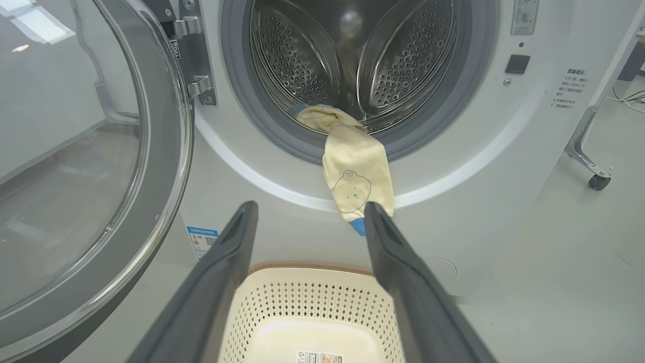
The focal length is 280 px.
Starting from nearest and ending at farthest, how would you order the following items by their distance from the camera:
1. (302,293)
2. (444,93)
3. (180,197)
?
(180,197) < (444,93) < (302,293)

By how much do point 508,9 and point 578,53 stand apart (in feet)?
0.296

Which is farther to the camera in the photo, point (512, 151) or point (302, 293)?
point (302, 293)

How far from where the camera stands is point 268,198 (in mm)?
464

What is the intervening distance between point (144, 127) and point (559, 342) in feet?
2.536

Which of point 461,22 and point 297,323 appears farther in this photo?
point 297,323

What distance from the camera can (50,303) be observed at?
0.188 metres

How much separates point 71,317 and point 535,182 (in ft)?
1.724

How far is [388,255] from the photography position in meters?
0.082

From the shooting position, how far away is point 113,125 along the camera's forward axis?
0.249m

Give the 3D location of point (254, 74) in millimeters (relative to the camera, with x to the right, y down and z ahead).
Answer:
(-95, -149, 374)

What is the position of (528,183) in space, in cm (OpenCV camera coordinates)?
(28.9, 0.3, 39.3)

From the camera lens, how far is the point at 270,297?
51.1cm

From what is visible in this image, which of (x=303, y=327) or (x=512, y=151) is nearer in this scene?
(x=512, y=151)

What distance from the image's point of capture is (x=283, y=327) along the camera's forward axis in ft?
1.729

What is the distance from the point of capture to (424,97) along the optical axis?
1.301 ft

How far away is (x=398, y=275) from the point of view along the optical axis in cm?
7.7

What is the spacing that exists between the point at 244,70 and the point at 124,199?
21.0 centimetres

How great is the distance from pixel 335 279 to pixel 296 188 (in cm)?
17.3

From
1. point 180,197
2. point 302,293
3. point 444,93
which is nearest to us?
point 180,197

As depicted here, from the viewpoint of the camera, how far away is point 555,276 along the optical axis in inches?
25.67

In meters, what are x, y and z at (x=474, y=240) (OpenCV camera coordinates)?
(0.253, 0.099, 0.473)

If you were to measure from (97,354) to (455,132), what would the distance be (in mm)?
705
